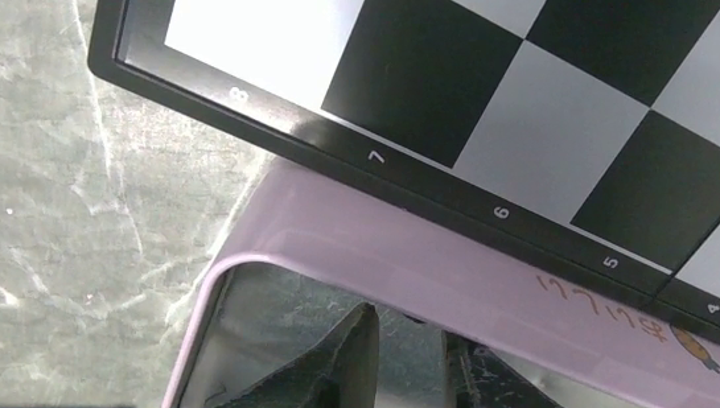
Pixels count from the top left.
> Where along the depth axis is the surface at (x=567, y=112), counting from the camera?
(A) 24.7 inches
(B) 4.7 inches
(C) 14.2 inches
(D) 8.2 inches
B
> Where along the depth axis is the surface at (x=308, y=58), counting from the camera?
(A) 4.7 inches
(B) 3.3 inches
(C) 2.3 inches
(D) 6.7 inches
A
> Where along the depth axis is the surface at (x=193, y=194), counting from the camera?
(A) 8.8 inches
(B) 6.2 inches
B
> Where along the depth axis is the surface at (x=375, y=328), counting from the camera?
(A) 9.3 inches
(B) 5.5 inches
B
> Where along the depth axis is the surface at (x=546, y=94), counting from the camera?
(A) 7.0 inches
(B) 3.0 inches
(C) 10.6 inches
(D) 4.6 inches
D
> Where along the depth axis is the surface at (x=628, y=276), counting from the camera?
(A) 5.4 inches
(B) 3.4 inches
A
